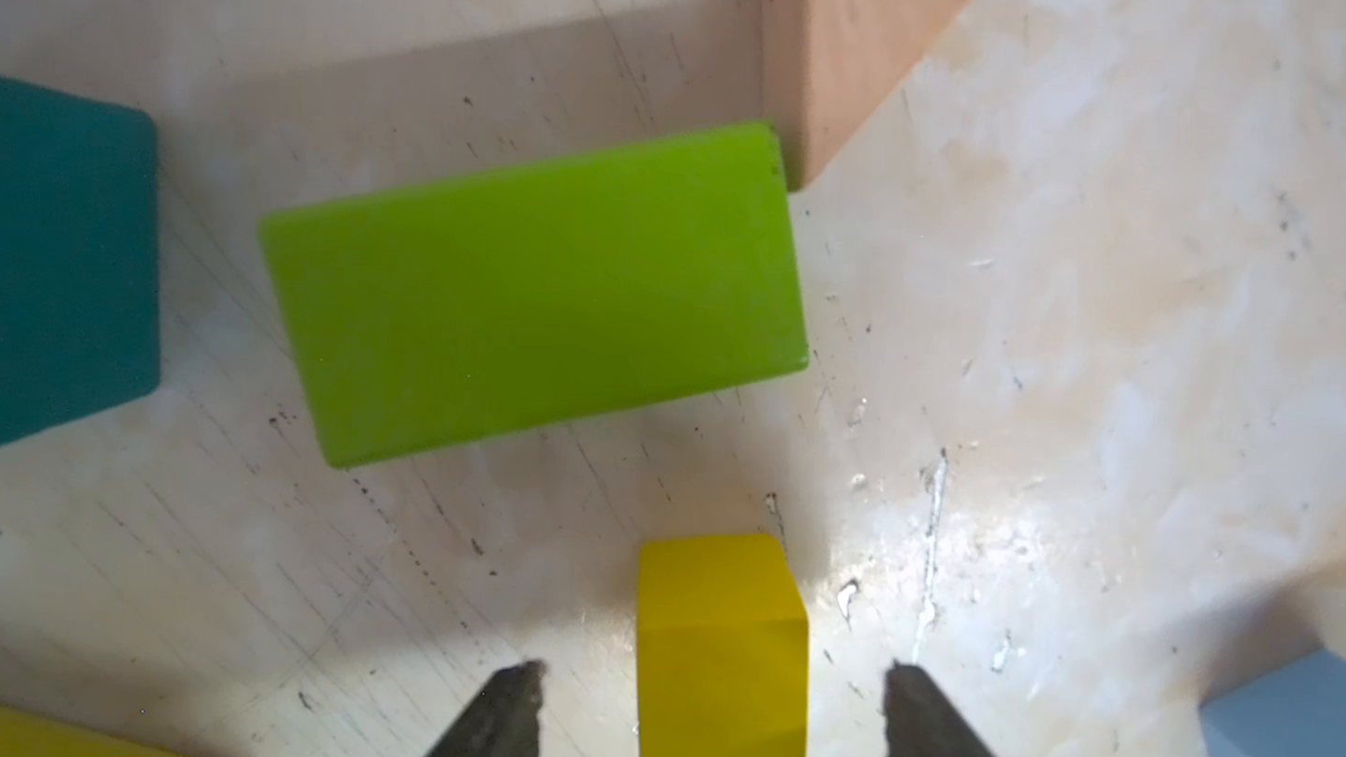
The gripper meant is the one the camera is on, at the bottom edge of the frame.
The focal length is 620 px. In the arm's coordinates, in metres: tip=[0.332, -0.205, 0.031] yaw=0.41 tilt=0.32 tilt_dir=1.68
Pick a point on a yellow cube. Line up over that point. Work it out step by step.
Yellow cube: pixel (722, 610)
Going straight down, the gripper lands at: (700, 704)
Error right in the picture ≈ 0.004 m
Error up in the picture ≈ 0.014 m
Picture right, in the arm's axes = (cos(yaw), sin(yaw)) = (cos(0.41), sin(0.41)) = (0.917, 0.399)
Picture up, in the arm's axes = (-sin(yaw), cos(yaw)) = (-0.399, 0.917)
Move = error right × picture right + error up × picture up = 0.004 × (0.917, 0.399) + 0.014 × (-0.399, 0.917) = (-0.002, 0.014) m
Target = tip + move = (0.332, -0.205) + (-0.002, 0.014) = (0.330, -0.191) m
Distance to move = √((-0.002)² + 0.014²) = 0.014 m
Lined up before moving (within 0.02 m)? 0.014 < 0.02, so yes
